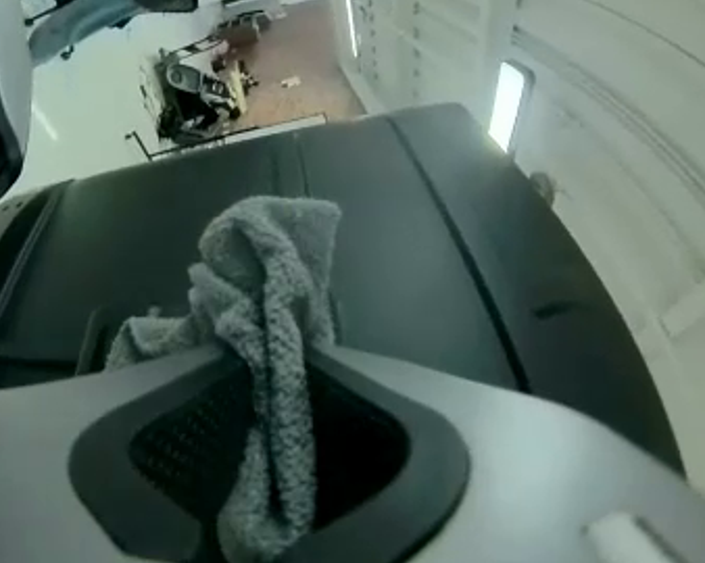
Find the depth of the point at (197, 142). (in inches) It's 116.6 in away.
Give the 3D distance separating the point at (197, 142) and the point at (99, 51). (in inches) That's roughly 59.0 in.
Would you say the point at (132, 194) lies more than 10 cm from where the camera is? yes
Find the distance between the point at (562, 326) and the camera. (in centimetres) Somewhere near 22.5 cm.
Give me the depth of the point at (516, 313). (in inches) Somewhere near 8.9 in.
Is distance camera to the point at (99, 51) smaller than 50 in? no
